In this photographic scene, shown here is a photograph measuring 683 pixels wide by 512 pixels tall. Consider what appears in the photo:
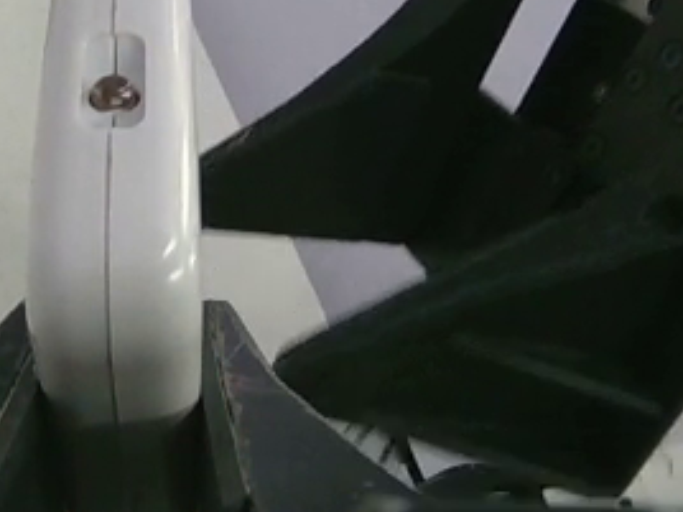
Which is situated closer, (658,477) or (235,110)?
(658,477)

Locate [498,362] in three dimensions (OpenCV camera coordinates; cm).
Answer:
(3.0, 2.1, 21.0)

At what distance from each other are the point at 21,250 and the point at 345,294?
1.441 feet

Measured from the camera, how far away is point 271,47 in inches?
33.20

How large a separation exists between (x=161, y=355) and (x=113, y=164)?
0.063 feet

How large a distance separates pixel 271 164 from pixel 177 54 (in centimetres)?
14.8

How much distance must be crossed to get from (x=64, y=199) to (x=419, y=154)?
0.623 feet

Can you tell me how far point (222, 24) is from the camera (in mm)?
848

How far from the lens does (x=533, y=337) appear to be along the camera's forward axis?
21.0 centimetres

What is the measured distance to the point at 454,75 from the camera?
266mm

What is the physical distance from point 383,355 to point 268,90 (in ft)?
2.21

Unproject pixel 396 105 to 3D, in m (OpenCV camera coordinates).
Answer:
(0.013, -0.039, 0.262)

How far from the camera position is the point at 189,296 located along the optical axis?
9.6cm

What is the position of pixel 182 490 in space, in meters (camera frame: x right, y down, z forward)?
(-0.018, 0.026, 0.114)

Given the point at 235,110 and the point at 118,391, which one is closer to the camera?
the point at 118,391

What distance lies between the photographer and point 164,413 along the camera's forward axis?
0.10 meters

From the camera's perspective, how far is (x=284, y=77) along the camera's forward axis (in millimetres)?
842

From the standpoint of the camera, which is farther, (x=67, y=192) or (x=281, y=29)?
(x=281, y=29)

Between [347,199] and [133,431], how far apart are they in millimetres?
174

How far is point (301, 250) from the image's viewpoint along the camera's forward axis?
86.0cm

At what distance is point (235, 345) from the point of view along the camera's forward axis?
12.4cm

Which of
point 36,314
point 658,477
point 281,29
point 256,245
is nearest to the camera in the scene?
point 36,314

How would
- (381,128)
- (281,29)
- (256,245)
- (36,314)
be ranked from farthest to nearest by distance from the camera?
1. (281,29)
2. (256,245)
3. (381,128)
4. (36,314)
